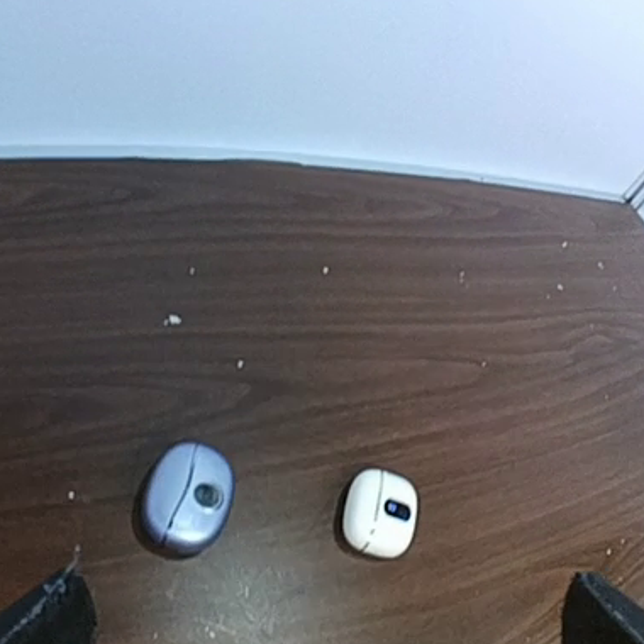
Depth-wise, along the approach, the white charging case at 383,504 lies in front of the fingers by 19 cm.
For the fingers to line up with the white charging case at 383,504, the hand should shift 3 cm to the right.
